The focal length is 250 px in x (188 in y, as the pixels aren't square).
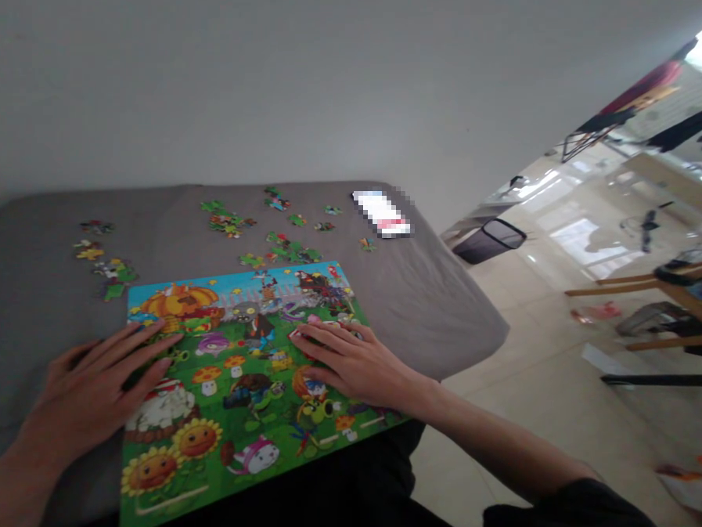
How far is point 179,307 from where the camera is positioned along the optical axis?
0.30 meters

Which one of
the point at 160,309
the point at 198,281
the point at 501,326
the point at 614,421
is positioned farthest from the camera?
the point at 614,421

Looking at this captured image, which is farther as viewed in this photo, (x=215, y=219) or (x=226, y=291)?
(x=215, y=219)

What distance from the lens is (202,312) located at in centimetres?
31.0

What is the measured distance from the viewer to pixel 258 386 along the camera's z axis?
279 millimetres

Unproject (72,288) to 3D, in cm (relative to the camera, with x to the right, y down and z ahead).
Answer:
(-33.8, 4.0, 27.3)

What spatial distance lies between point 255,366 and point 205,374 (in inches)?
2.12

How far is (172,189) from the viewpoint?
411 millimetres

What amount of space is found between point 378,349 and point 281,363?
121mm

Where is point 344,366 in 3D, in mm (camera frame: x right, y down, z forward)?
(-8, 154, 283)

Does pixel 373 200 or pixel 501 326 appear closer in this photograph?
pixel 501 326

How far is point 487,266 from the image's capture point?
1.52 meters

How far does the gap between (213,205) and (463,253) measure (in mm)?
1368

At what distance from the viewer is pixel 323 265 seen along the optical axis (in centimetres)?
41.4

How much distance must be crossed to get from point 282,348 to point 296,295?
0.10 m

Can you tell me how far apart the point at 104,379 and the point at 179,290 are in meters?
0.14

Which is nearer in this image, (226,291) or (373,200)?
(226,291)

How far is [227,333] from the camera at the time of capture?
303 millimetres

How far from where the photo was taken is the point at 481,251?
141.3cm

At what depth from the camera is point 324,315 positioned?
14.29 inches

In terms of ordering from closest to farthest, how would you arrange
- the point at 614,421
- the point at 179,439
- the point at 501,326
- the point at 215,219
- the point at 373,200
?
the point at 179,439
the point at 215,219
the point at 501,326
the point at 373,200
the point at 614,421

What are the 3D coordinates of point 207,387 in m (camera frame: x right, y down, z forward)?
(-0.159, 0.182, 0.262)

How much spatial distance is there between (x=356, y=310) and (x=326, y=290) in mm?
60
